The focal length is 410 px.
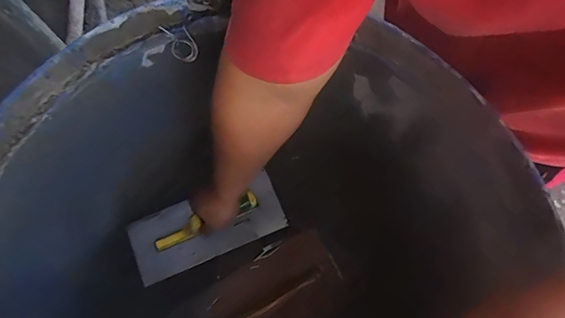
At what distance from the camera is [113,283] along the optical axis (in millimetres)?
771

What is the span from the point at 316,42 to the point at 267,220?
499mm

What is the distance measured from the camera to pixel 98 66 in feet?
1.389

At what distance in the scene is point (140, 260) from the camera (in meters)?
0.738

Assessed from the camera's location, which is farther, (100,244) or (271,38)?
(100,244)

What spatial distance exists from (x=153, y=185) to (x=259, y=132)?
416 mm

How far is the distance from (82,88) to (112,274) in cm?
45.8

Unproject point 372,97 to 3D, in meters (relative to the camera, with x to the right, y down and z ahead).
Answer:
(0.116, -0.079, 0.533)

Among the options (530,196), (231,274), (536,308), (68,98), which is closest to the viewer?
(536,308)

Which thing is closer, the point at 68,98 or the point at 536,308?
the point at 536,308

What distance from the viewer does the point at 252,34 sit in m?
0.319

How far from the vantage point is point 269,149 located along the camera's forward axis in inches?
18.98

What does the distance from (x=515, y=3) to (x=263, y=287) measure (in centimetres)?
60.6

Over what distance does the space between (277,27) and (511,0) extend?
152 mm

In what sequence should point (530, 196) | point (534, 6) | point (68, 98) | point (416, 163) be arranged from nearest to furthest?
point (534, 6)
point (530, 196)
point (68, 98)
point (416, 163)

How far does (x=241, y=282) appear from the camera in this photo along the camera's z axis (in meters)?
0.732

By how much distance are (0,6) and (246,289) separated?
558 mm

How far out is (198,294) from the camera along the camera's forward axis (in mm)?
727

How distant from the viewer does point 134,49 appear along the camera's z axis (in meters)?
0.437

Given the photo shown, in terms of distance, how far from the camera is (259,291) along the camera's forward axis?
0.734 metres

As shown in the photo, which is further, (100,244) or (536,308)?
(100,244)

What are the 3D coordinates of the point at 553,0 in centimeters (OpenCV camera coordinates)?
(16.0, -9.3, 24.2)

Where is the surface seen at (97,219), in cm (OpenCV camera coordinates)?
(-31.4, 10.2, 70.5)
